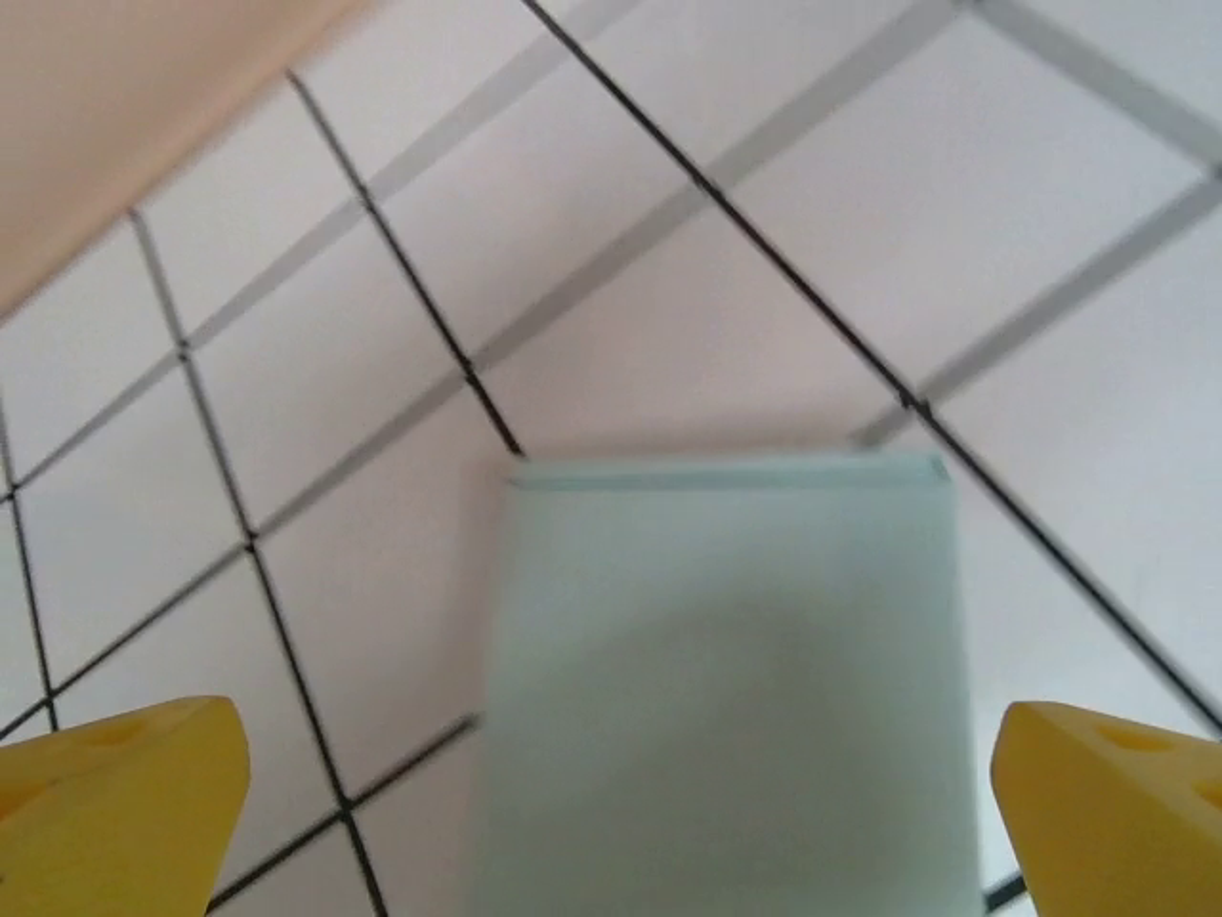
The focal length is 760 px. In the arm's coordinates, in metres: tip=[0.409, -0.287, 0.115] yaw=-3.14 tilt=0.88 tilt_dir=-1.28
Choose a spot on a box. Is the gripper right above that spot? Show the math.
Box: at (726, 669)
Going straight down, the gripper lands at: (755, 746)
Gap right in the picture ≈ -0.006 m
Gap up in the picture ≈ 0.019 m
Picture right, in the arm's axes = (cos(yaw), sin(yaw)) = (cos(-3.14), sin(-3.14)) = (-1.000, -0.002)
Picture up, in the arm's axes = (-sin(yaw), cos(yaw)) = (0.002, -1.000)
Move = gap right · picture right + gap up · picture up = -0.006 · (-1.000, -0.002) + 0.019 · (0.002, -1.000) = (0.006, -0.019) m
New position = tip + move = (0.409, -0.287) + (0.006, -0.019) = (0.415, -0.306) m
Length of the move = √(0.006² + (-0.019)²) = 0.01992 m
Lined up (within 0.02 m)? 0.01992 < 0.02, so yes
